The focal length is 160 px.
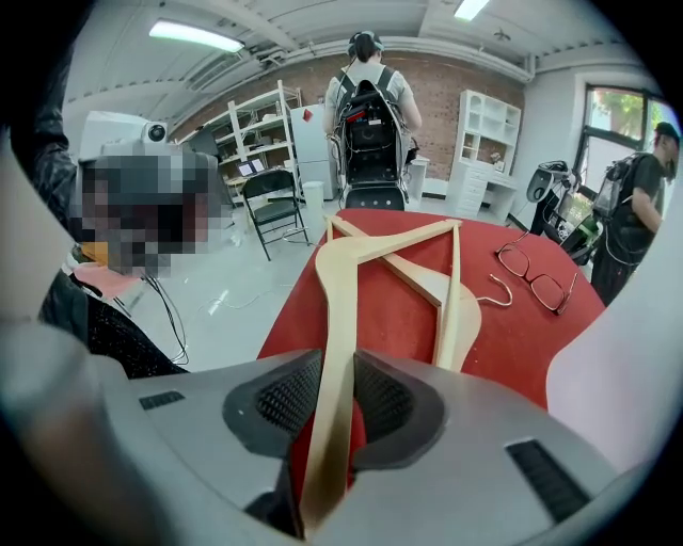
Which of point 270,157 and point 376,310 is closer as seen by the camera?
point 376,310

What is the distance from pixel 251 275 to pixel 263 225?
106.8 cm

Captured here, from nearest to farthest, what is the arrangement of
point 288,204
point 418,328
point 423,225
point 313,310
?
1. point 418,328
2. point 313,310
3. point 423,225
4. point 288,204

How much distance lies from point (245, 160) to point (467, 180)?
12.939ft

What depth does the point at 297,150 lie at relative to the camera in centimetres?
234.3

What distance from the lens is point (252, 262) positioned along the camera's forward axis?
167.2 cm

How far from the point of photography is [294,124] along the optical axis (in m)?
2.032

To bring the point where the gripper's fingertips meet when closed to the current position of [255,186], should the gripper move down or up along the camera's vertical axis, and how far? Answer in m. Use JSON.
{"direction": "up", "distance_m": 0.766}

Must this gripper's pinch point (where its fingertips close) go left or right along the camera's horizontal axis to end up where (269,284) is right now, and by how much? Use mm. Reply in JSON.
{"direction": "left", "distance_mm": 617}

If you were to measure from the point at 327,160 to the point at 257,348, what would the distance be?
277.8cm

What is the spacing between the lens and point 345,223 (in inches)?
11.74

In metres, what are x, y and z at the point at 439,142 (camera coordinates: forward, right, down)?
(2.193, 1.855, -2.331)

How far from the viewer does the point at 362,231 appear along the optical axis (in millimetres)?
283

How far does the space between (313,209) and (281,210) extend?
46.89 inches

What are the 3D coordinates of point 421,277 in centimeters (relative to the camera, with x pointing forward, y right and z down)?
(17.9, 9.9, 0.9)

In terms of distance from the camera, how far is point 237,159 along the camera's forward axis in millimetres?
2924

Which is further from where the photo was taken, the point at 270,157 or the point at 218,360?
the point at 270,157

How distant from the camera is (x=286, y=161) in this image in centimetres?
258.6

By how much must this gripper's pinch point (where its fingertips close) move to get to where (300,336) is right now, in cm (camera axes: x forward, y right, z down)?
(5.6, -3.2, 1.7)

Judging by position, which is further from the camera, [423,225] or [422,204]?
[422,204]

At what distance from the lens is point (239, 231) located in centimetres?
206.5

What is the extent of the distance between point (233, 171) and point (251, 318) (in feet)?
12.735

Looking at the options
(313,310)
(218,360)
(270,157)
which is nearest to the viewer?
(313,310)

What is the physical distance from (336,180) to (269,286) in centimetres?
259.4

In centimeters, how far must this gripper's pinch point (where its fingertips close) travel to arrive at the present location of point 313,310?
8.0

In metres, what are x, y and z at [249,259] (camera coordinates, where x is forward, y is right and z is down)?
(1.718, -1.004, -0.122)

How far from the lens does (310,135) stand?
214.5 centimetres
